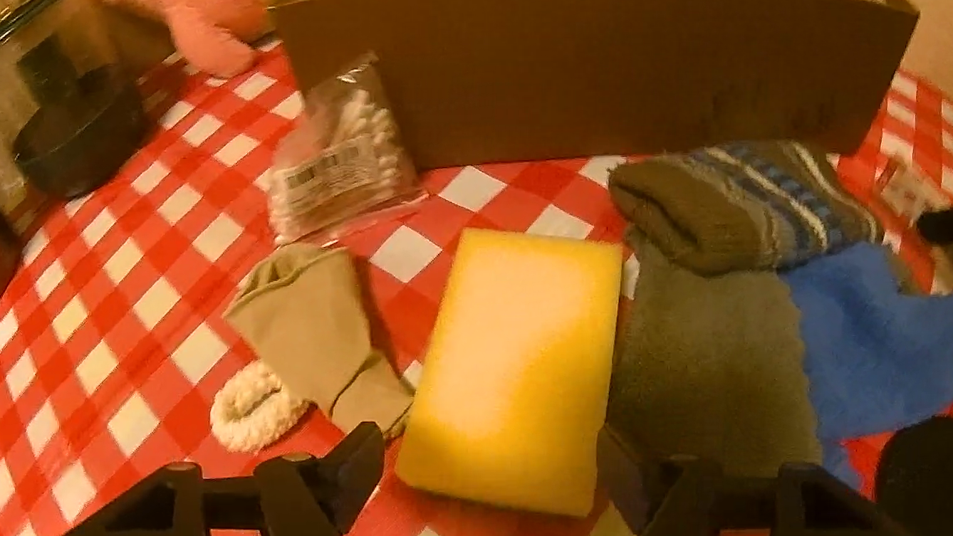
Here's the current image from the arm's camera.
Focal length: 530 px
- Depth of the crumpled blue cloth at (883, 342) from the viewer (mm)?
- 188 mm
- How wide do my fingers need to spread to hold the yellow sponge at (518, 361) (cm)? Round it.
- 7 cm
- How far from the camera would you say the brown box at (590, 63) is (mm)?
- 235 mm
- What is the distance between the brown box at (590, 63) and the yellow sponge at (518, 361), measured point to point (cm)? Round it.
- 15 cm
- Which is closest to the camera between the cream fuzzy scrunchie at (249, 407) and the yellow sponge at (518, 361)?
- the yellow sponge
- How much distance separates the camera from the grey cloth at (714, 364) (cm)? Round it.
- 19 cm
